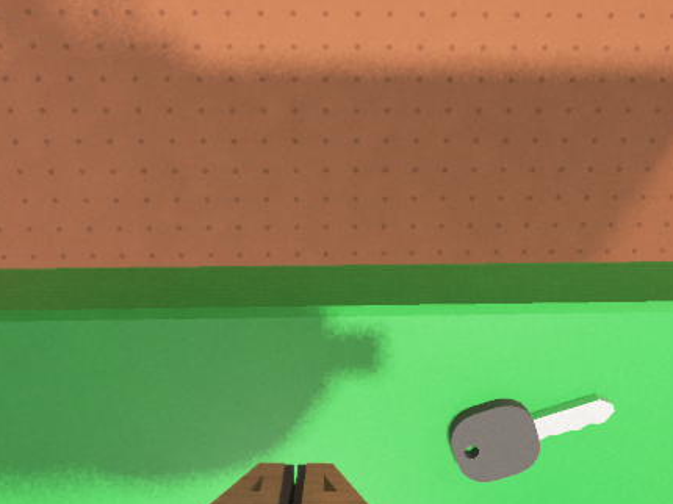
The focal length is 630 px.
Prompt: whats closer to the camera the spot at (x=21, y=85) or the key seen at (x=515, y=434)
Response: key seen at (x=515, y=434)

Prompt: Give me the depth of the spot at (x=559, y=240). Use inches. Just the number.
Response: 42.5

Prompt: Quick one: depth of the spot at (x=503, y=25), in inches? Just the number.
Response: 37.1

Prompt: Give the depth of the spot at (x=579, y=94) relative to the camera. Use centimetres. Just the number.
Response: 98.7

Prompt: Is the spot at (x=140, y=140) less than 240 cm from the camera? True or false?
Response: True

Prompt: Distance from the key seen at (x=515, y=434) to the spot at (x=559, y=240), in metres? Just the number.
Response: 0.975

